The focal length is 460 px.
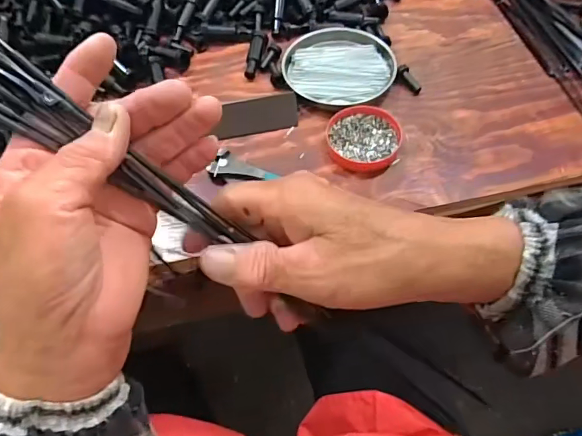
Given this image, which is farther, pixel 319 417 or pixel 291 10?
pixel 291 10

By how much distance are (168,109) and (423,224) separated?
0.136 m

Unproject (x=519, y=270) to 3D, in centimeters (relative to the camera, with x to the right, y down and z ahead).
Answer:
(10.8, 2.5, 21.9)

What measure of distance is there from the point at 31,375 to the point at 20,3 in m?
0.568

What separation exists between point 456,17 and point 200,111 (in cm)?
53.9

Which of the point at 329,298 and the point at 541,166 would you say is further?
the point at 541,166

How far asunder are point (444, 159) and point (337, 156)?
11.8cm

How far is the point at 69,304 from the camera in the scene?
0.620ft

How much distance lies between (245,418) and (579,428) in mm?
751

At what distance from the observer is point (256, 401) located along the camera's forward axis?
0.779 meters

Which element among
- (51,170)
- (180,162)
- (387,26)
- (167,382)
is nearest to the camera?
(51,170)

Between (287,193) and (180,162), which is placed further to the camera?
(180,162)

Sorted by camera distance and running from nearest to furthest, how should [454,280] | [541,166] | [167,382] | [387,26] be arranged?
[454,280] < [541,166] < [387,26] < [167,382]

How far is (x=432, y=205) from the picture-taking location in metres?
0.478

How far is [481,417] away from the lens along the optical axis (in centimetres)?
109.8

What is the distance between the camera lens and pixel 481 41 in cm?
61.2

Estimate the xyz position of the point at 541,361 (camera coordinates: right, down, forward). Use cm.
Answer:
(12.9, 7.4, 23.9)

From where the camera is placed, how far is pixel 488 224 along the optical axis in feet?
0.742

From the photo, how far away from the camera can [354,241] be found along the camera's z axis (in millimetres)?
208

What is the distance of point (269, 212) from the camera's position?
229mm

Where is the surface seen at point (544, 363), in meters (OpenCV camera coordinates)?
(0.130, 0.075, 0.238)

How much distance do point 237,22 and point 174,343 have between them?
52.0 centimetres

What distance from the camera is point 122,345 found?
219mm
